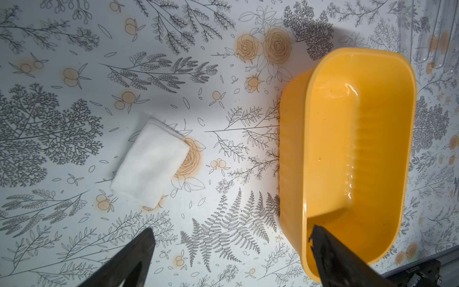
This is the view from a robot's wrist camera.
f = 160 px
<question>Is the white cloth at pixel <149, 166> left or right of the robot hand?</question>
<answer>Going by the photo, left.</answer>
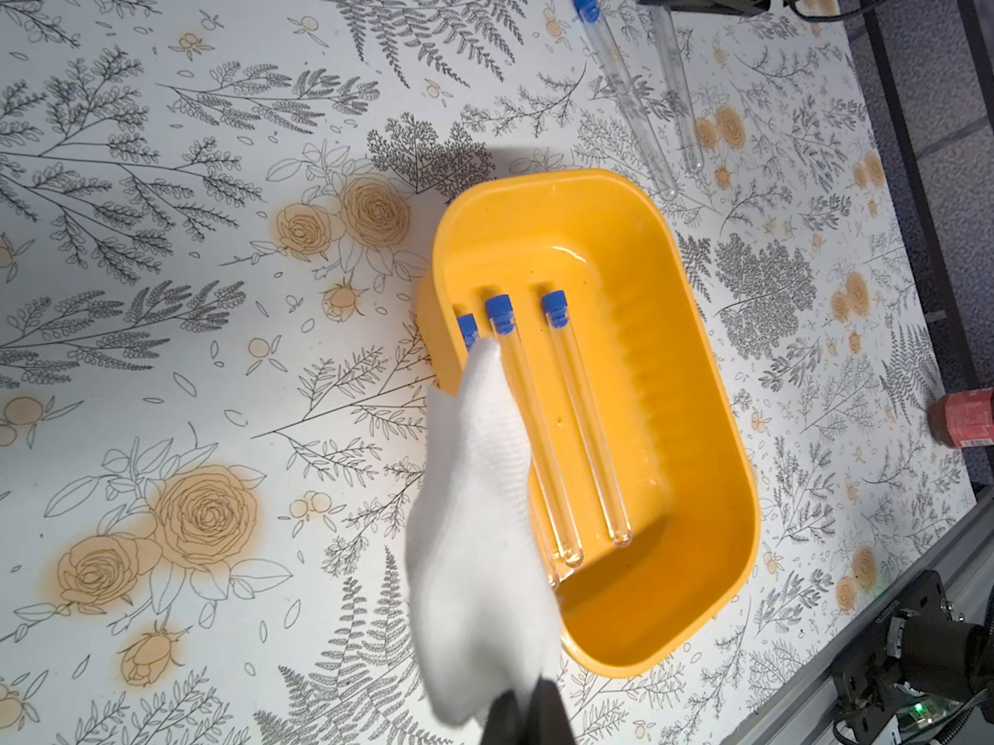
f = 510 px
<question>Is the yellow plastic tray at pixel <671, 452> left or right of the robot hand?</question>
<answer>Going by the photo, right.</answer>
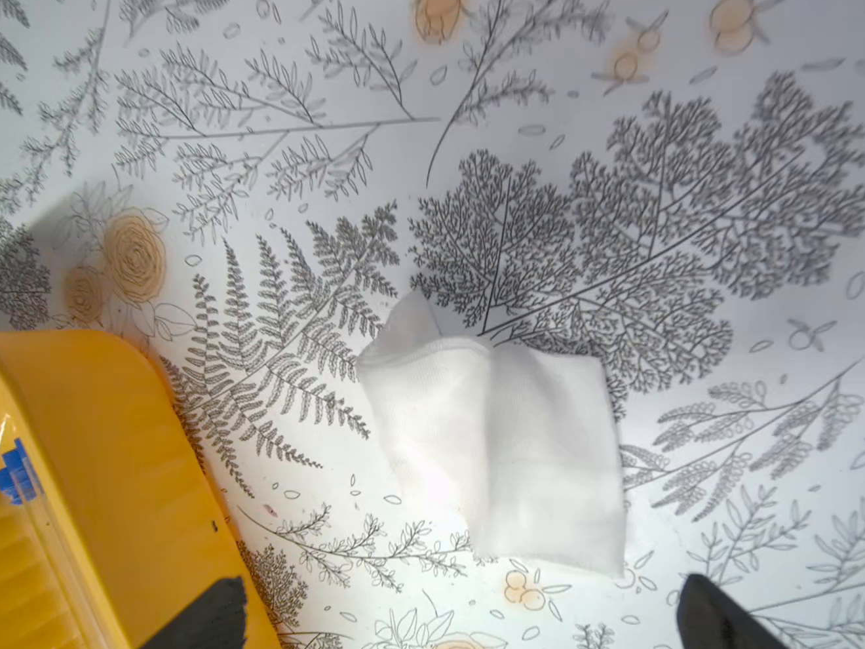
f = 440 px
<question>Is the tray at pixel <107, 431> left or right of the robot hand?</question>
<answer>Going by the photo, left.</answer>
